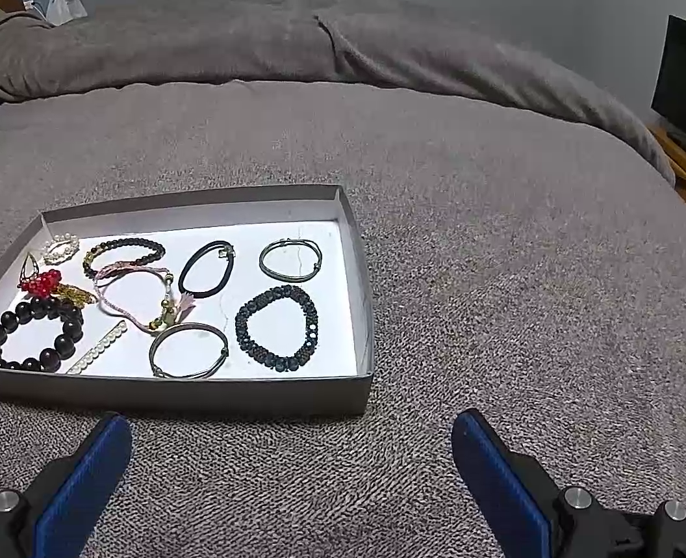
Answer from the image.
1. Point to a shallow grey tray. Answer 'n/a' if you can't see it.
column 189, row 394
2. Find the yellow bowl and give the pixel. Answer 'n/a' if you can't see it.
n/a
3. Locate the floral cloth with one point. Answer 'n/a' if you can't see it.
n/a
